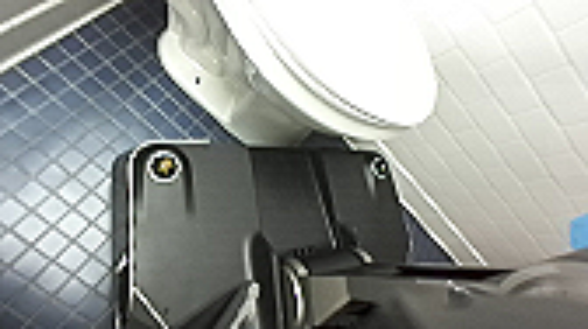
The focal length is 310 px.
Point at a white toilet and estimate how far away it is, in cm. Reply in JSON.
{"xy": [295, 68], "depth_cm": 53.8}
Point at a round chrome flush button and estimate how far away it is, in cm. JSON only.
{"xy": [162, 169], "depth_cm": 53.4}
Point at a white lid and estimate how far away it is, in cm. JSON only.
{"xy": [351, 40], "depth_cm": 59.2}
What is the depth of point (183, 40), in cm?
86.1
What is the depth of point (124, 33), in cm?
85.4
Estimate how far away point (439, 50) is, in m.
0.78
